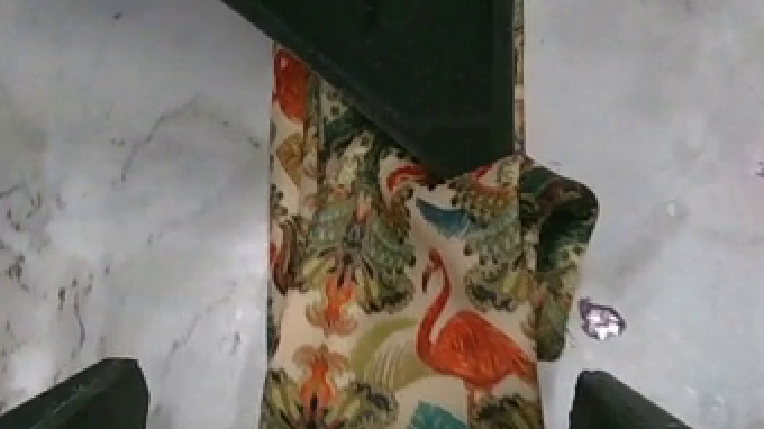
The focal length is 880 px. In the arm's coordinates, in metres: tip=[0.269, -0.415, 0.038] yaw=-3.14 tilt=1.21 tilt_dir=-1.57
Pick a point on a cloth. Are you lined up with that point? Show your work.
Cloth: at (421, 295)
Spot straight below the gripper: (348, 395)
Offset right in the image ≈ 0.012 m
Offset up in the image ≈ 0.014 m
Image right, in the arm's axes = (cos(yaw), sin(yaw)) = (cos(-3.14), sin(-3.14)) = (-1.000, -0.002)
Image up, in the arm's axes = (-sin(yaw), cos(yaw)) = (0.002, -1.000)
Move = offset right · image right + offset up · image up = 0.012 · (-1.000, -0.002) + 0.014 · (0.002, -1.000) = (-0.012, -0.014) m
New position = tip + move = (0.269, -0.415) + (-0.012, -0.014) = (0.257, -0.429) m
Distance to move = √((-0.012)² + (-0.014)²) = 0.018 m
Lined up (within 0.02 m)? 0.018 < 0.02, so yes
